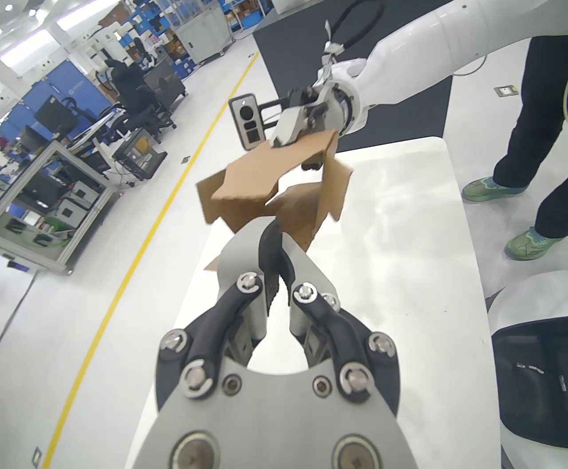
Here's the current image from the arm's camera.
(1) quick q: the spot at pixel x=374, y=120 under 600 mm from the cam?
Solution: no
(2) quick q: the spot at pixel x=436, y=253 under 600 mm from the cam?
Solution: yes
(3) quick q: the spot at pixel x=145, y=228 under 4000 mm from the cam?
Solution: yes
